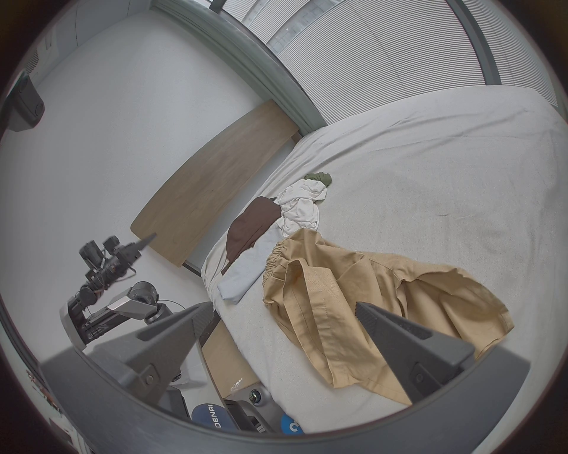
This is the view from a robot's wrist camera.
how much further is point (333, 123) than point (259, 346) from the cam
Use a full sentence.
In this image, point (333, 123) is behind point (259, 346) by roughly 752 mm.
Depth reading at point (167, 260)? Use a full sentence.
The picture puts point (167, 260) at a depth of 854 mm.
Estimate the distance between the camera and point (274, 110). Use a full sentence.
The distance between the lens and point (274, 110) is 1146 mm.
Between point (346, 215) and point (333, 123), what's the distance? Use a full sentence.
A straight line from point (346, 215) to point (333, 123) would be 1065 mm long.
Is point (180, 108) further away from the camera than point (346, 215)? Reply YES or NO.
YES
